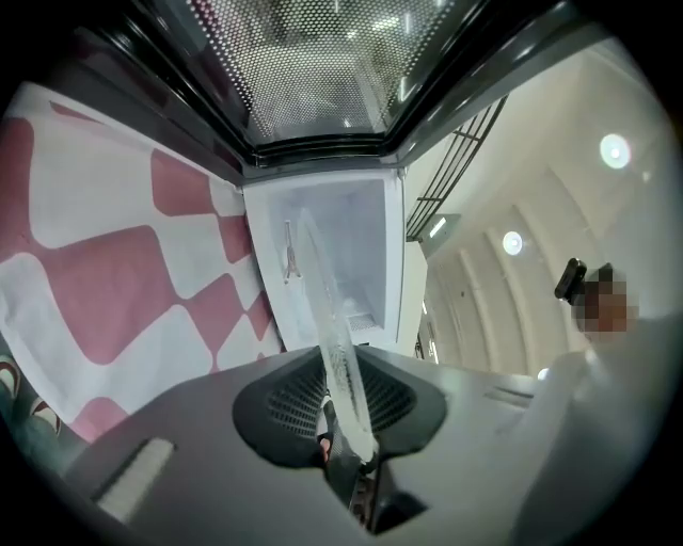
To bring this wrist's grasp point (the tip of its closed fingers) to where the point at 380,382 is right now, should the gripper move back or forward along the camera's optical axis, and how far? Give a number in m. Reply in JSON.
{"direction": "back", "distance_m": 0.036}

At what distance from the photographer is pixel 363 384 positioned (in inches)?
3.50

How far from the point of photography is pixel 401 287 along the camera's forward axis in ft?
0.882

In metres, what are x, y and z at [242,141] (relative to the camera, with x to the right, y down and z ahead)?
(-0.086, -0.122, 0.112)

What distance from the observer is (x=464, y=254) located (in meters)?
4.215

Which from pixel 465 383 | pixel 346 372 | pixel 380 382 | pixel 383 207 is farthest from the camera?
pixel 383 207

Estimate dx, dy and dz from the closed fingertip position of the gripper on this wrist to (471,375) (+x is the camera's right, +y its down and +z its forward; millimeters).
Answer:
(54, -6, -55)

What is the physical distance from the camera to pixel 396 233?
236mm

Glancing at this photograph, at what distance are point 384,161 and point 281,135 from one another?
0.384 ft

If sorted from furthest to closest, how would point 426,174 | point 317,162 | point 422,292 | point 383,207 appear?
point 422,292, point 426,174, point 383,207, point 317,162

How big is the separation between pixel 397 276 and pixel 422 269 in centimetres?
410.5

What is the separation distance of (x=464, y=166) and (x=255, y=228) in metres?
3.598

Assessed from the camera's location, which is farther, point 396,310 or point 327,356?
point 396,310

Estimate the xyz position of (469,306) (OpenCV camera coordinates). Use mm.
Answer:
(3973, 982, 4037)

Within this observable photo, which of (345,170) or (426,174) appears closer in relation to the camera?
(345,170)

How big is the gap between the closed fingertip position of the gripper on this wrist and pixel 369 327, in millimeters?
224

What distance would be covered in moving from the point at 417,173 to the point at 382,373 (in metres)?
2.970

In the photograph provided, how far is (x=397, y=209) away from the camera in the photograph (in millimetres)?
223

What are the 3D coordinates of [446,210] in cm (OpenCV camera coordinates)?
(260.7, -150.5, 327.7)

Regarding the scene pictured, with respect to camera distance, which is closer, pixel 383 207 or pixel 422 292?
pixel 383 207

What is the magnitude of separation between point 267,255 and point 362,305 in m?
0.240

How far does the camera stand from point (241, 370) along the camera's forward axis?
73mm

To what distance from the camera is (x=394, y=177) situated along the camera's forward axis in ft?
0.676

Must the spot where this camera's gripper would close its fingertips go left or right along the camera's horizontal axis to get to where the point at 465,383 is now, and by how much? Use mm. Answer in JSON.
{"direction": "right", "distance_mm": 49}

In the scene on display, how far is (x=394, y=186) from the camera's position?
0.693 feet

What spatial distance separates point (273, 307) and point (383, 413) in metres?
0.238

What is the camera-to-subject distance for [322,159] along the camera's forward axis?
152 millimetres
